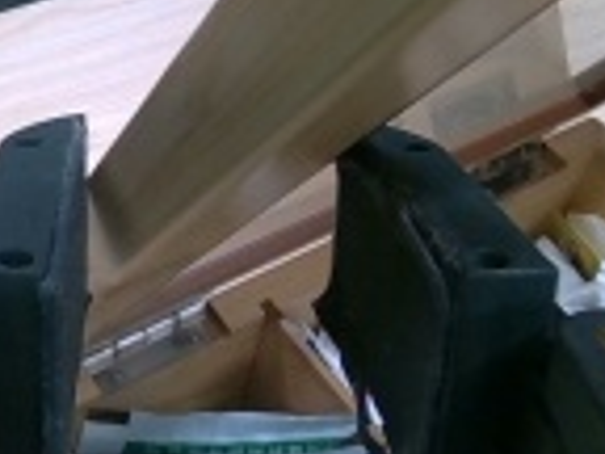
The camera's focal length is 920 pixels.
distance from camera to the point at column 23, row 208 (mm) = 84
distance from camera to the point at column 439, row 409 (mm) = 84
distance from camera to the point at column 10, row 401 (mm) = 76
distance from camera to the point at column 98, row 48 (mm) = 431
distance from camera to the point at column 472, row 262 (mm) = 81
